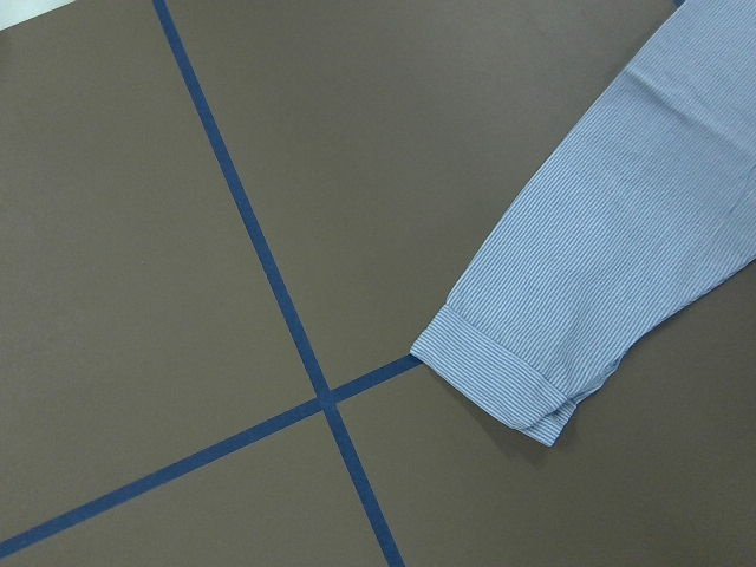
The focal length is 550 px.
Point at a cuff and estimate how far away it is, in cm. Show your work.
Location: (502, 384)
Endpoints: (427, 329), (561, 427)
Size in pixels = sqrt((561 - 427)**2 + (427 - 329)**2) = 166 px
Real size ~ 11.3 cm
Depth = focal length * real size / size in pixels = 550 * 11.3 / 166 = 37.4 cm
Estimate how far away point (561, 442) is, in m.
0.38
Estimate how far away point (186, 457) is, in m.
0.38
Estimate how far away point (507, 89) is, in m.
0.44
